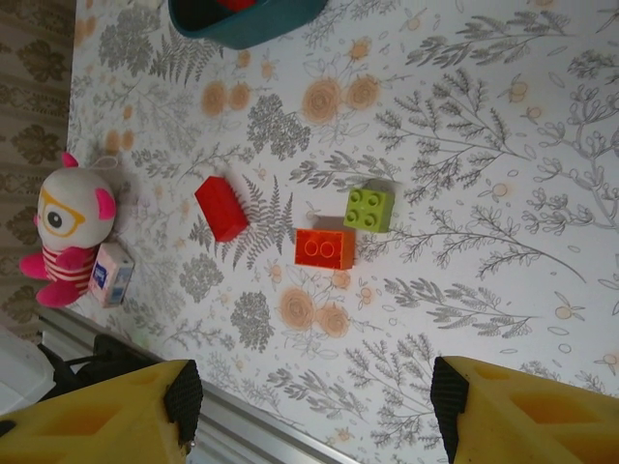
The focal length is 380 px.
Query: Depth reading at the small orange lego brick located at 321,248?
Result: 318 mm
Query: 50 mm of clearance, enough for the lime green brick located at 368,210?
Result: yes
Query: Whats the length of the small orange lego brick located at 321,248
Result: 52 mm
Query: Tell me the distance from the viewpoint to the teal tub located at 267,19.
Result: 327 mm
